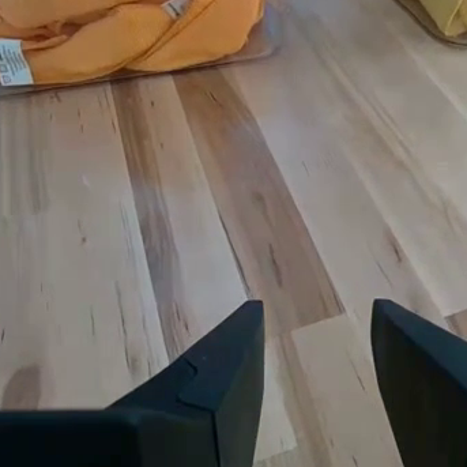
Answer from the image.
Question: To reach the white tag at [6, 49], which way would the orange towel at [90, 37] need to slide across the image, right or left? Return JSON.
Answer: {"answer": "left"}

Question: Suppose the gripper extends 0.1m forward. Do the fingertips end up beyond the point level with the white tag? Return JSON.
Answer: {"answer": false}

